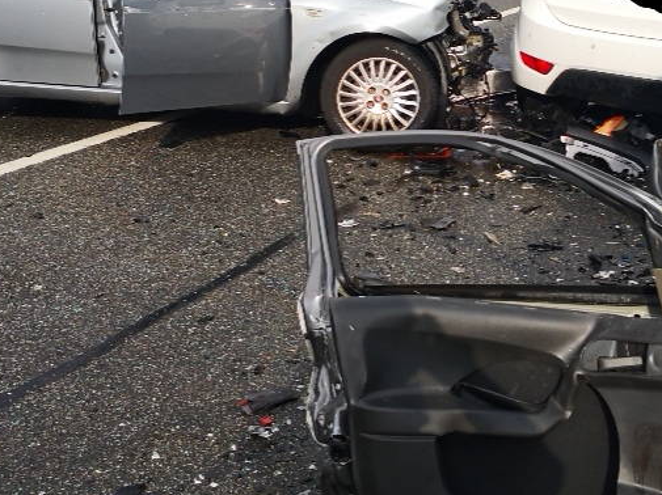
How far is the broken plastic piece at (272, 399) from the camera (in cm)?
372.5
